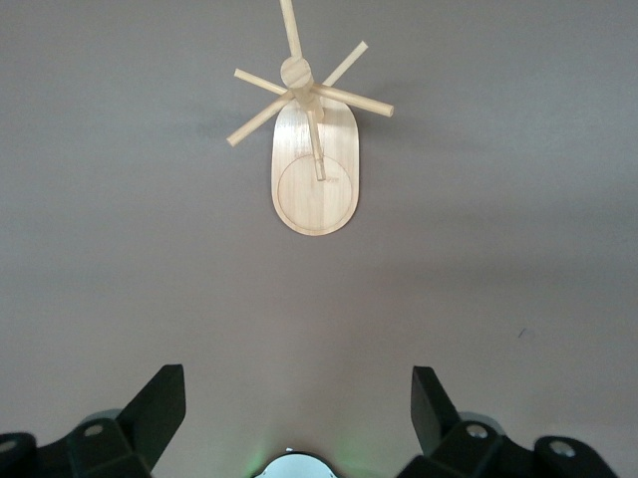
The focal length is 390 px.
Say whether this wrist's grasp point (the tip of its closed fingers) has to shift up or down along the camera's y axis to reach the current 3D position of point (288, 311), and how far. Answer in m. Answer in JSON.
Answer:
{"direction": "down", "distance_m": 0.054}

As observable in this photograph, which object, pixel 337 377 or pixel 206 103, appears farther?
pixel 337 377

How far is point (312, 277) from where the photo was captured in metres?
0.648

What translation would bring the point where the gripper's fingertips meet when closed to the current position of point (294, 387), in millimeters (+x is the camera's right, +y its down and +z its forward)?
(-39, 197, 527)

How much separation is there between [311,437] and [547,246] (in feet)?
1.743

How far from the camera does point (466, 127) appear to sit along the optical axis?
590mm

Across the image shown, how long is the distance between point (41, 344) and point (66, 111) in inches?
16.31

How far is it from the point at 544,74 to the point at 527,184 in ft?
0.537

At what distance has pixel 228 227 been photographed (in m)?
0.636

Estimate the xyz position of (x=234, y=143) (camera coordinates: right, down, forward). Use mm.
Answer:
(-80, -91, 354)

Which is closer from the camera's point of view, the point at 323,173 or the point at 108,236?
the point at 323,173

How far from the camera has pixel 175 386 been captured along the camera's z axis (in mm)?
143

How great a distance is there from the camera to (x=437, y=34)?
1.855 feet

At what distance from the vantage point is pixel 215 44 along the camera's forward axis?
22.81 inches

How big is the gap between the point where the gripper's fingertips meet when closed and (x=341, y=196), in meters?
0.469

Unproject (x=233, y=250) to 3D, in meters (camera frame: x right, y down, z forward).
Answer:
(-0.147, 0.012, 0.644)

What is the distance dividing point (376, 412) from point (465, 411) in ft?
0.521

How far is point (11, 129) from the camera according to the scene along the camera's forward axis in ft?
2.020

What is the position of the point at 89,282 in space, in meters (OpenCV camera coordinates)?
(-0.404, 0.068, 0.664)

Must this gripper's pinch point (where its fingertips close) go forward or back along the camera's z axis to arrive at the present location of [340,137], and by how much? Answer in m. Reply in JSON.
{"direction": "forward", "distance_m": 0.428}

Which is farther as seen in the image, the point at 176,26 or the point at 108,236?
the point at 108,236

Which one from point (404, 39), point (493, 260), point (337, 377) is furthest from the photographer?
point (337, 377)

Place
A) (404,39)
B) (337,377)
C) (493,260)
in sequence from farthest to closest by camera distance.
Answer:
(337,377), (493,260), (404,39)

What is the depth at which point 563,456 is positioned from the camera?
0.093 metres

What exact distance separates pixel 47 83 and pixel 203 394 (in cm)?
57.8

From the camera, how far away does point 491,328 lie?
2.148 ft

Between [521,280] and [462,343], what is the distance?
5.70 inches
